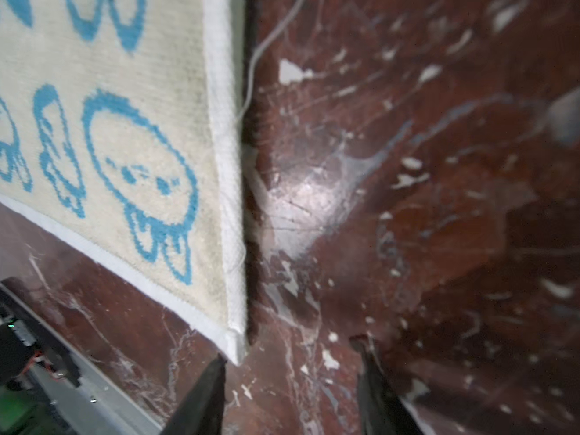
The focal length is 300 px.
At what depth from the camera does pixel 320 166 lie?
7.3 cm

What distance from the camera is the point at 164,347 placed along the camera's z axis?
7.26 inches

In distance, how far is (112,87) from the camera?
88 mm

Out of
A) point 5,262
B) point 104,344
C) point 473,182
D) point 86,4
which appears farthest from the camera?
point 5,262

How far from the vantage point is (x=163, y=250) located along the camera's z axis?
0.376 feet

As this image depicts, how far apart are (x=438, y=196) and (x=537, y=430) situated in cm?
6.2

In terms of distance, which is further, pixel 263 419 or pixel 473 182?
pixel 263 419

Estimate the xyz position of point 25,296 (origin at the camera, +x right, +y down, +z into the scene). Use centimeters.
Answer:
(-31.5, 8.7, 35.4)

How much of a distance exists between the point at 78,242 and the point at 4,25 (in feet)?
0.329

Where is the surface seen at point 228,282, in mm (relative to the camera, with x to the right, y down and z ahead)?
(-21, 21, 103)

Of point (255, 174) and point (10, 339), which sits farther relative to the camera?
point (10, 339)

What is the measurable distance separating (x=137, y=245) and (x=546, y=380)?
0.136 meters

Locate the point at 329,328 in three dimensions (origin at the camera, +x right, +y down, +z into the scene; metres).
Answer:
(0.013, 0.033, 0.098)

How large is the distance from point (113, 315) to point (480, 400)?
218 mm

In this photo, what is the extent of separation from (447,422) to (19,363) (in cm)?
49.6

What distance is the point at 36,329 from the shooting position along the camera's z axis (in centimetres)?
37.2

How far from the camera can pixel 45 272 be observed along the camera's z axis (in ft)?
0.846

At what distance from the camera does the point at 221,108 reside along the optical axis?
0.071 m

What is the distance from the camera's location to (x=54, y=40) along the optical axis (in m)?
0.092

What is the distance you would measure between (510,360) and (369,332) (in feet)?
0.110

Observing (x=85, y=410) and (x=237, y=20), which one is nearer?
(x=237, y=20)

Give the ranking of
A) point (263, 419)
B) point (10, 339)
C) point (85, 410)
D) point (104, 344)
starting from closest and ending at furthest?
point (263, 419)
point (104, 344)
point (10, 339)
point (85, 410)

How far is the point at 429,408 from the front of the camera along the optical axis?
0.298 feet
